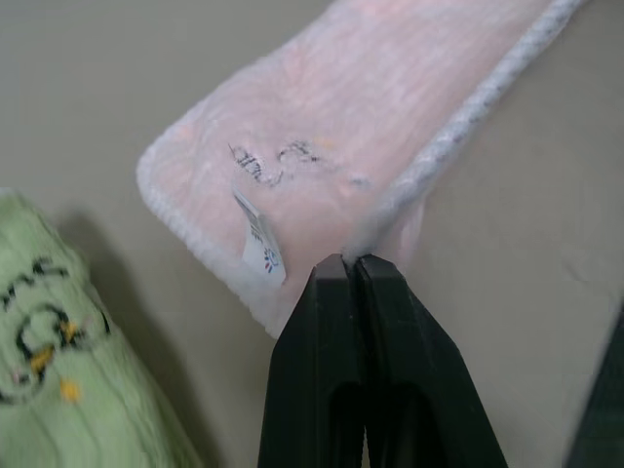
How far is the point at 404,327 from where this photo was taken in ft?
0.218

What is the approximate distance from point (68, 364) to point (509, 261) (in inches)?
7.11

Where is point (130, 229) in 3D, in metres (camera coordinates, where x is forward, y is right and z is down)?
(0.200, -0.096, -0.003)

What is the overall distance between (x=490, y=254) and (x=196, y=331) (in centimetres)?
13.8

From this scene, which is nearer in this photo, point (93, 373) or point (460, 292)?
point (93, 373)

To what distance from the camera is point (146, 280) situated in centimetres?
18.3

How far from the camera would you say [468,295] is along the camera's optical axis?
0.168 meters

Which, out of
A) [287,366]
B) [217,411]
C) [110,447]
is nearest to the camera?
[287,366]

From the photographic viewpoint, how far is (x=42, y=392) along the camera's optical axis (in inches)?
4.64

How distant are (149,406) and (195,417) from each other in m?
0.030

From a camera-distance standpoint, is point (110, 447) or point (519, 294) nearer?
point (110, 447)

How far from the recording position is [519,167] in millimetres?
207

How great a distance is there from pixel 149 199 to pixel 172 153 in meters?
0.027

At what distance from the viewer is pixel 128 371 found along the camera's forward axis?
5.01 inches

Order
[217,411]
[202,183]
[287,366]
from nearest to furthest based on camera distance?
[287,366] < [217,411] < [202,183]

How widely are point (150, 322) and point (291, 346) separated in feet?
0.416

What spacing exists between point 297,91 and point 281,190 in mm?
77

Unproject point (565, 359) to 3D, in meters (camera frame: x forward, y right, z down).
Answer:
(0.152, 0.101, 0.050)

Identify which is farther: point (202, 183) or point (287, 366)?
point (202, 183)

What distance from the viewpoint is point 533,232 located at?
0.184m

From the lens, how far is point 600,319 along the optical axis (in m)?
0.160

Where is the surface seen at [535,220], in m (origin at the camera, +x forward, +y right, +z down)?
(0.188, 0.110, -0.007)

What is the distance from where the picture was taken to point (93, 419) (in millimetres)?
113
